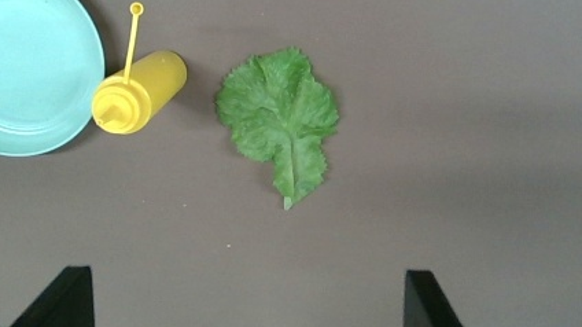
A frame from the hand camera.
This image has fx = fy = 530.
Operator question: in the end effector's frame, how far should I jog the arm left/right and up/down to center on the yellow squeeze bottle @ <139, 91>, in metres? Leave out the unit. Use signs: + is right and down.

-0.104, -0.029

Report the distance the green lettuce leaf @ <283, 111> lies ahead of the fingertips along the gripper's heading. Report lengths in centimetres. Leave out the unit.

38.5

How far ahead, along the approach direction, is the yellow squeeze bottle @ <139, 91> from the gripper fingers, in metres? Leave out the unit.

0.257

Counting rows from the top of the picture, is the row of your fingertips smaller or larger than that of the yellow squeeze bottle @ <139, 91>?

larger

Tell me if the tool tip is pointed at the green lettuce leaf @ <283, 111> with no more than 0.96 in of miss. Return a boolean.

true

